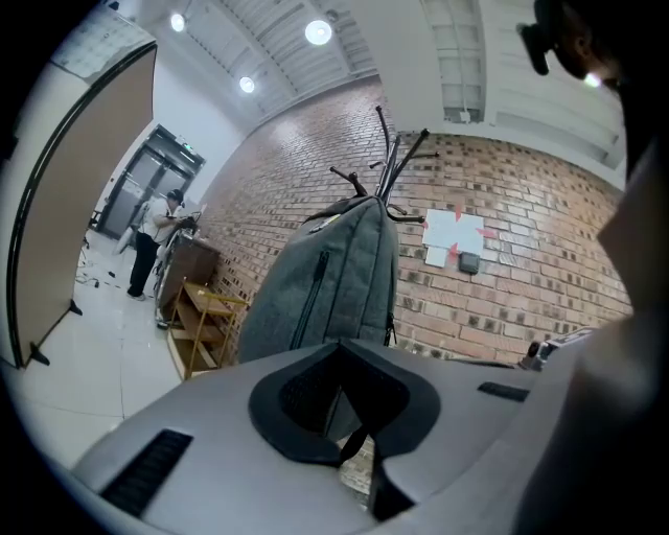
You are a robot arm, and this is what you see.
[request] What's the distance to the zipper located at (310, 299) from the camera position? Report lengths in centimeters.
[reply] Looks like 20.6 cm.
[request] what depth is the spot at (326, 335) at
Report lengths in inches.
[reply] It's roughly 7.1 in from the lens.
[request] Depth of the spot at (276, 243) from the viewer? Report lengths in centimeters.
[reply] I'd say 115.8 cm.
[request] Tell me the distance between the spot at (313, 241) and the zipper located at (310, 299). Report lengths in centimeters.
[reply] Looks like 9.5 cm.
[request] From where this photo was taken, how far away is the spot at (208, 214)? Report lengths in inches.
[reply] I'd say 93.5 in.
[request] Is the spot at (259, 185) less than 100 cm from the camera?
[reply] No.
